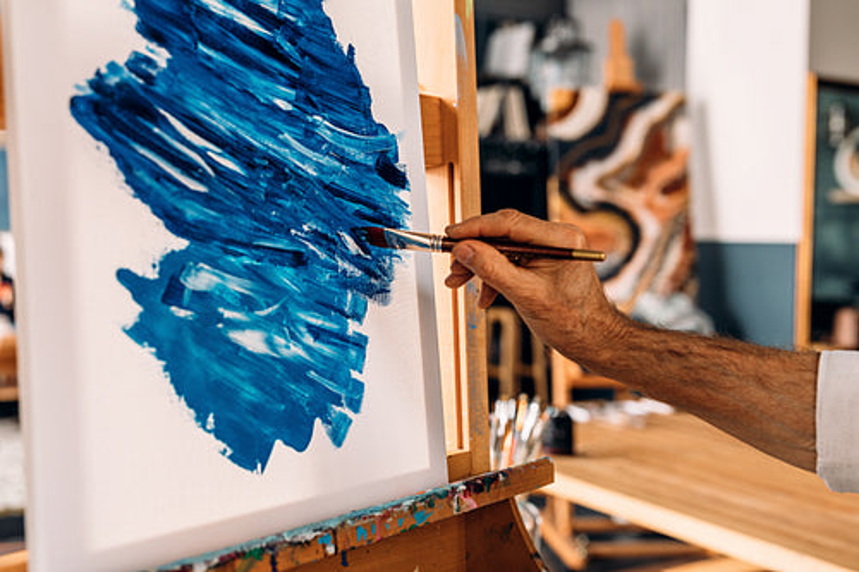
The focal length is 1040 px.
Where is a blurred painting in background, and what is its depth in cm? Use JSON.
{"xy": [629, 196], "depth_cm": 227.7}
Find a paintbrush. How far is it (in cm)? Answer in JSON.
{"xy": [449, 244], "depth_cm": 79.9}
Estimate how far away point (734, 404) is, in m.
0.809
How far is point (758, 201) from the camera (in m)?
2.338
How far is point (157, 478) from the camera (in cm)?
65.9
